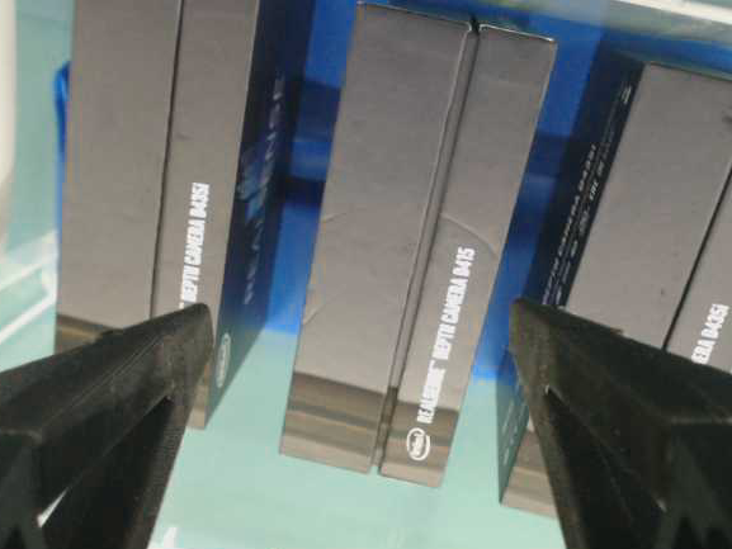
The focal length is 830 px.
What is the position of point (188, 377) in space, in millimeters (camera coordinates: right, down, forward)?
(-32, 18, 147)

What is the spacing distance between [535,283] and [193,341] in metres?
0.191

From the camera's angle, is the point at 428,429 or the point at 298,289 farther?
the point at 298,289

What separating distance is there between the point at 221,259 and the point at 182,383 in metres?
0.112

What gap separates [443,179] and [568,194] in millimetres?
72

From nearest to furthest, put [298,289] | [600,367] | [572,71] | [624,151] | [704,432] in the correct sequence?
[704,432] → [600,367] → [624,151] → [572,71] → [298,289]

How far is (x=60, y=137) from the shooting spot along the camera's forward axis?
1.030 ft

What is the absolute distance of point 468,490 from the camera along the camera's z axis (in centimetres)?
39.7

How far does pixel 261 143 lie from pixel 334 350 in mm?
71

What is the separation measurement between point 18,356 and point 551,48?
0.259 meters

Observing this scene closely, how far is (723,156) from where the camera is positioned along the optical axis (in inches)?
8.79

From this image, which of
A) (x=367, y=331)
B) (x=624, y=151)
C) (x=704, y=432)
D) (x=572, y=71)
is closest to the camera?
(x=704, y=432)

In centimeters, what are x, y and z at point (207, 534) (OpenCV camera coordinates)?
(-8.2, 13.4, 42.2)

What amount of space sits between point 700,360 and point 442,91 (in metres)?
0.110

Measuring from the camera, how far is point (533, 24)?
11.78 inches

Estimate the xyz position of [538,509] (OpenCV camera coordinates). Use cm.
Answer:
(5.5, 7.5, 26.1)

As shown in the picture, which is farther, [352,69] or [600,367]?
[352,69]

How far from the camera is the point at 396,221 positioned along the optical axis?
0.241 metres

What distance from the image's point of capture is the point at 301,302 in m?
0.350

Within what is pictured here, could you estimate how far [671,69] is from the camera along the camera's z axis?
0.719 feet

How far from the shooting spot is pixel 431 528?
0.404 meters

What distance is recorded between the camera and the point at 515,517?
1.309ft
